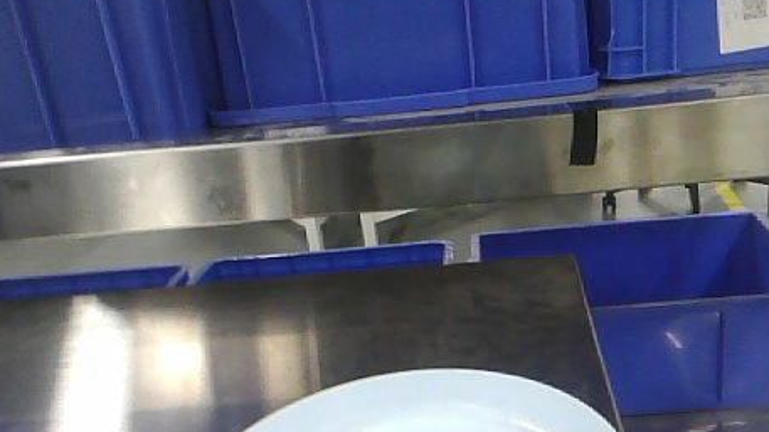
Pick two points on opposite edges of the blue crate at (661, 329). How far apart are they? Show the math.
True size ≈ 28.6 cm
Edges: (655, 219), (666, 410)
Size in pixels = √((666 − 655)² + (410 − 219)²) = 191 px
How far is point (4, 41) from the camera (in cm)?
65.1
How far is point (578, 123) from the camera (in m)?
0.579
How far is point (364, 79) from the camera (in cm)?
75.6
